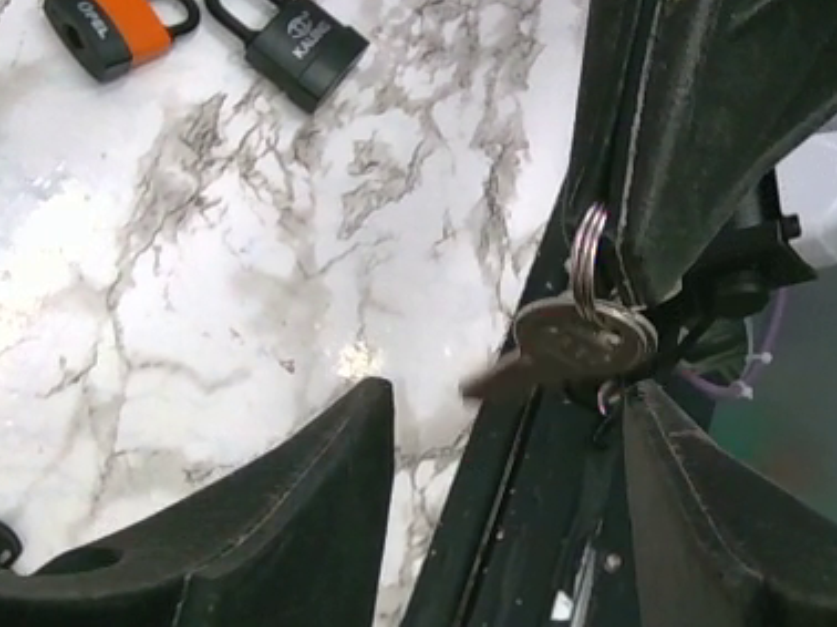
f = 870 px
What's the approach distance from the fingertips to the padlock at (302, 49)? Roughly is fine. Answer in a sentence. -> That'd be 330 millimeters.
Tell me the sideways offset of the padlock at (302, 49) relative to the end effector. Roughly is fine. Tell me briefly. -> Just about 129 millimeters to the left.
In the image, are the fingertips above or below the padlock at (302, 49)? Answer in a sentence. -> In the image, the fingertips are below the padlock at (302, 49).
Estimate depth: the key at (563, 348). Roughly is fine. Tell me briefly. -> 121 millimeters from the camera.
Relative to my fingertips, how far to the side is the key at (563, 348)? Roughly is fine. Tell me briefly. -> Something like 9 millimeters to the right.
